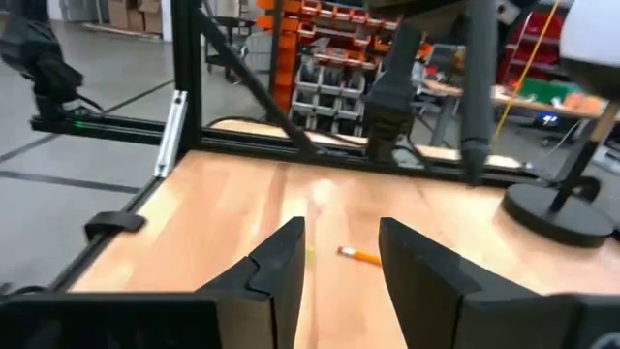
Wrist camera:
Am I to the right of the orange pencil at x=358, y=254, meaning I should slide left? No.
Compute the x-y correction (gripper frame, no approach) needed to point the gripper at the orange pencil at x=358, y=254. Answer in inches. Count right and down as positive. (1.8, 6.6)
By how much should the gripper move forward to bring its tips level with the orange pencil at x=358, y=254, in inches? 9.0
